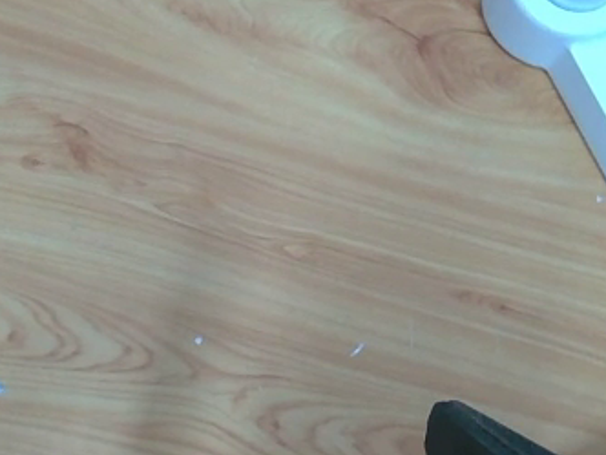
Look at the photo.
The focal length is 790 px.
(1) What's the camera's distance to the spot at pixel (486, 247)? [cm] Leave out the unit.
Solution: 34.4
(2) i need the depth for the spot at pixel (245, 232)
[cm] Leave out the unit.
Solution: 32.9
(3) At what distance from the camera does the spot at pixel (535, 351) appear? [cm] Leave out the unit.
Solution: 33.3
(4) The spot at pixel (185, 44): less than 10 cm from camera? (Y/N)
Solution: N
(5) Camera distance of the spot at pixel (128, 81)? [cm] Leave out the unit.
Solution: 34.0
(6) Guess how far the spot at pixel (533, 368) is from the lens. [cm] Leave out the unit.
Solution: 33.1
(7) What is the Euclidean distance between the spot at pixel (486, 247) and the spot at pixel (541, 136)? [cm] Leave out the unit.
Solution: 5.8
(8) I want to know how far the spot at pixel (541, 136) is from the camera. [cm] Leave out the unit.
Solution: 36.3
